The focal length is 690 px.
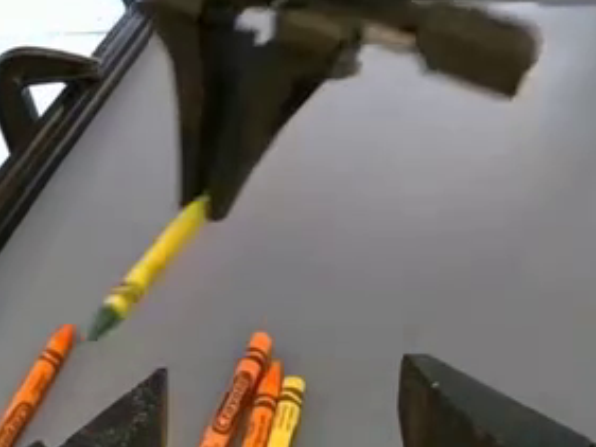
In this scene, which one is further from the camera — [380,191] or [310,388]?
[380,191]

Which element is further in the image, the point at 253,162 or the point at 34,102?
the point at 34,102

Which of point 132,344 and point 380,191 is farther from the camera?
point 380,191

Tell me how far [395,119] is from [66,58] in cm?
21.1

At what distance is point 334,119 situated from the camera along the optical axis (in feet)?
1.34

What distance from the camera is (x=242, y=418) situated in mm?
251

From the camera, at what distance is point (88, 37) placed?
268.5 centimetres

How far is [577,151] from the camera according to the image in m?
0.37

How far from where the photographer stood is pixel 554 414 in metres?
0.25

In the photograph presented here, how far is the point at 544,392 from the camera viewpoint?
10.08 inches

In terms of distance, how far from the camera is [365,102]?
42.0 centimetres

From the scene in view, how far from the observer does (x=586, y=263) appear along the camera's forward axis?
0.31 m

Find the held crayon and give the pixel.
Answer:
[153, 274]

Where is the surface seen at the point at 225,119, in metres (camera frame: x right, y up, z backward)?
(-0.027, 0.038, -0.255)

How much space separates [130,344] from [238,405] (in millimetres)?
61

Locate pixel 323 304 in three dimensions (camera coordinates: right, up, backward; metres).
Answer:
(0.010, -0.035, -0.294)

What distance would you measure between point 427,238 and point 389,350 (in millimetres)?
70

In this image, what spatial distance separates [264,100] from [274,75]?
1.0 centimetres
